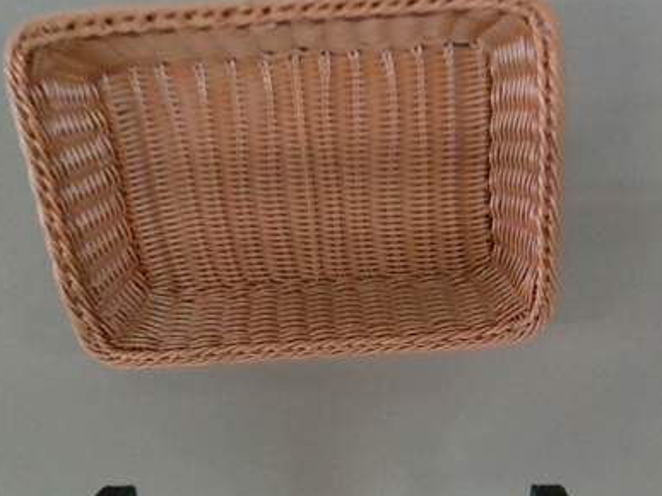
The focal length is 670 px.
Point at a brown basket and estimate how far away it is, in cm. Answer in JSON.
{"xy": [279, 177], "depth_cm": 49.1}
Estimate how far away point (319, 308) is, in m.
0.502
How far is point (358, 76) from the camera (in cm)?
46.4
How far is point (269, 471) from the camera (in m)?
0.585
